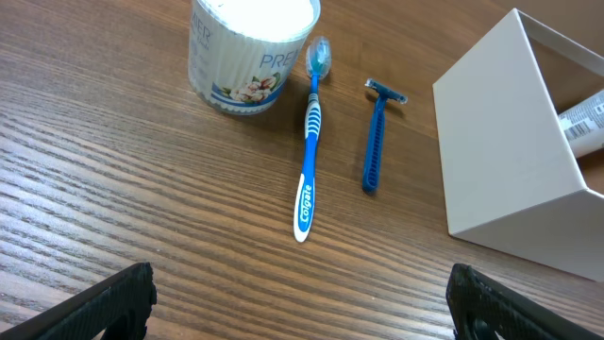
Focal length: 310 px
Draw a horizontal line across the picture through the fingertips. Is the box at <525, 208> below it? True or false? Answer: False.
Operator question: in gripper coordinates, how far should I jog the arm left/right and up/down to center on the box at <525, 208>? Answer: Right: 14.9 cm and down: 3.9 cm.
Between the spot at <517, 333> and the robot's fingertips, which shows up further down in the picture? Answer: The spot at <517, 333>.
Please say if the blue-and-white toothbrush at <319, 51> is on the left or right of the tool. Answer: Right.
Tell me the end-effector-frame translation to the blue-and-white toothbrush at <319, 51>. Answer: Right: 1.5 cm, up: 4.8 cm and forward: 22.1 cm.
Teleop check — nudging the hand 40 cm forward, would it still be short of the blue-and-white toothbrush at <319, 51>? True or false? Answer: False.
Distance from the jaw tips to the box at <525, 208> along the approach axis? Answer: 10.1 cm.
